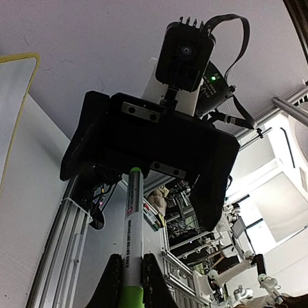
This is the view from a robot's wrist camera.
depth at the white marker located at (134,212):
0.12 m.
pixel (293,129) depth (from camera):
3.21 m.
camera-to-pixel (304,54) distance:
0.68 m.
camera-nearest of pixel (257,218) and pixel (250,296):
Pixel (250,296).
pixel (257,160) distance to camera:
4.75 m.
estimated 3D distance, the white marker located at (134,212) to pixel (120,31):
0.67 m.
